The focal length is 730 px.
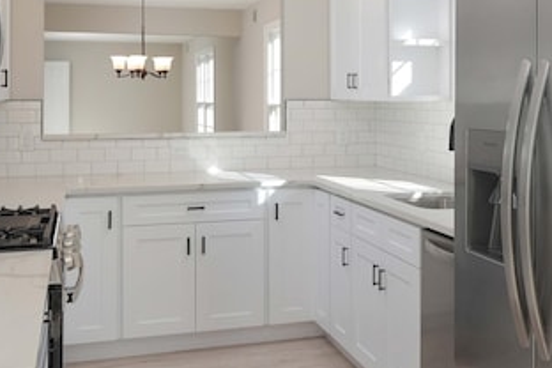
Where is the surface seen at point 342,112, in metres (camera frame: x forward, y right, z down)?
(4.84, 0.45, -0.48)

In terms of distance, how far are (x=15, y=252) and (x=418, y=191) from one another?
6.74 feet

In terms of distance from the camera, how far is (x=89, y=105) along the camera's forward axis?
7.52 meters

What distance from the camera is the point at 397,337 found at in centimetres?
314

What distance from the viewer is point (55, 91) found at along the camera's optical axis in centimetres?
735

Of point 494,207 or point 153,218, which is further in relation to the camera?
point 153,218

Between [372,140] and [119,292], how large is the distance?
1.93m

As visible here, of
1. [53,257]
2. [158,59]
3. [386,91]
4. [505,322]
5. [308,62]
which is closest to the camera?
[505,322]

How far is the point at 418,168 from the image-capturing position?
4.28 m

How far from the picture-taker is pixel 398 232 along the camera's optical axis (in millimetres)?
3046

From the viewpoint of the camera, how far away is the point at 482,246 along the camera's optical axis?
2.07m

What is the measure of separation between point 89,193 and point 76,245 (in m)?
1.16

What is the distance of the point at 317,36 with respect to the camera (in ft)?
15.6

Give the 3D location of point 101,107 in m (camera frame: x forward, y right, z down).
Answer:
(7.58, -1.79, -0.80)

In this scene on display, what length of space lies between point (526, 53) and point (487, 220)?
516mm

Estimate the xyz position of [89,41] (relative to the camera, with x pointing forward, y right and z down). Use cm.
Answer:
(749, -191, -147)

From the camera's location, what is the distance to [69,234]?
268cm

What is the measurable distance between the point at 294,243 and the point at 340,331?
0.60m

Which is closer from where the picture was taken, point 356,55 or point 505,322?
point 505,322

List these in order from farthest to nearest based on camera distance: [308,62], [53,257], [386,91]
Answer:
[308,62]
[386,91]
[53,257]

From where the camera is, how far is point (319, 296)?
4.21 metres

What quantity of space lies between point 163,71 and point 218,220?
3.32m
